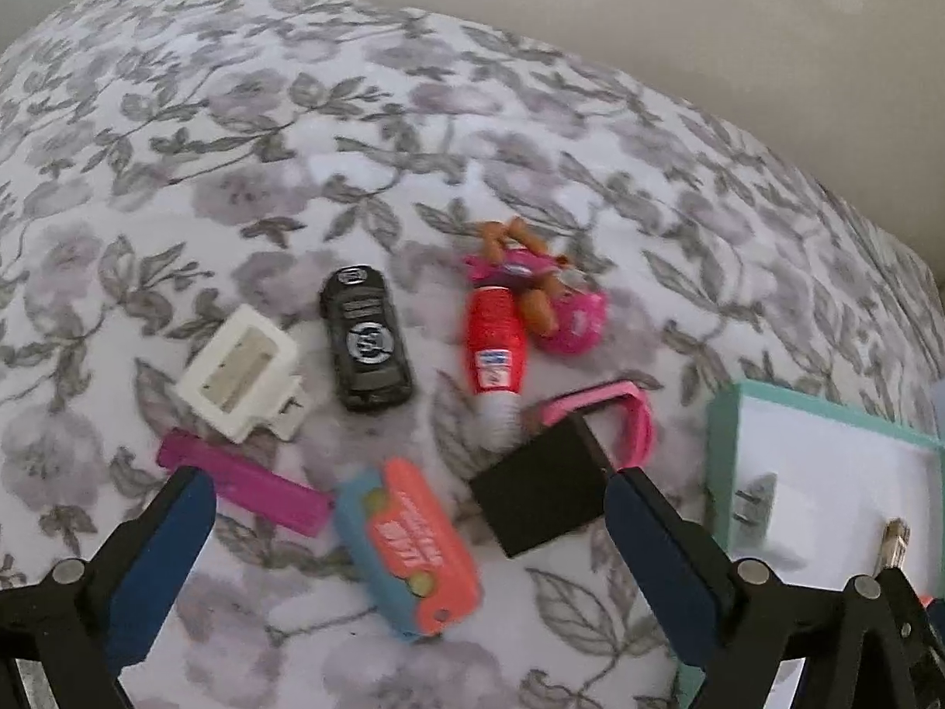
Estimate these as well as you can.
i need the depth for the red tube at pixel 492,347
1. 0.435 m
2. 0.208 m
2.
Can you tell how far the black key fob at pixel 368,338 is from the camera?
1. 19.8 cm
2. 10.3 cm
1.
